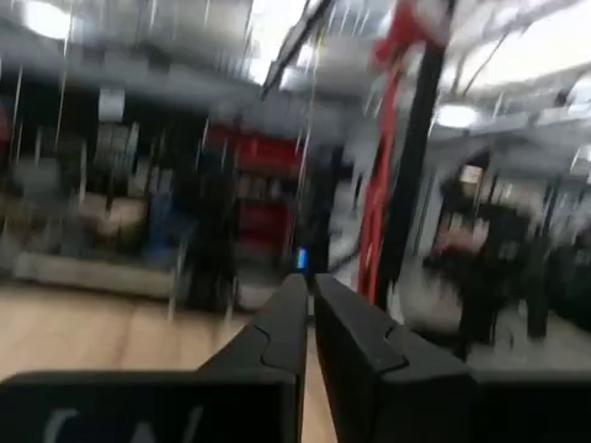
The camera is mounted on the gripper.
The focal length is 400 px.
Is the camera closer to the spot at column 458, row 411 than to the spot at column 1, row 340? Yes.
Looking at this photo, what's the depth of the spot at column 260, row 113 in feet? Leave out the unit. 13.7
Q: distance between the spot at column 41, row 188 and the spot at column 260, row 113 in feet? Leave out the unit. 8.7
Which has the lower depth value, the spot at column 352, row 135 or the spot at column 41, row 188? spot at column 41, row 188
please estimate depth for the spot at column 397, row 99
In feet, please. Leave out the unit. 2.5
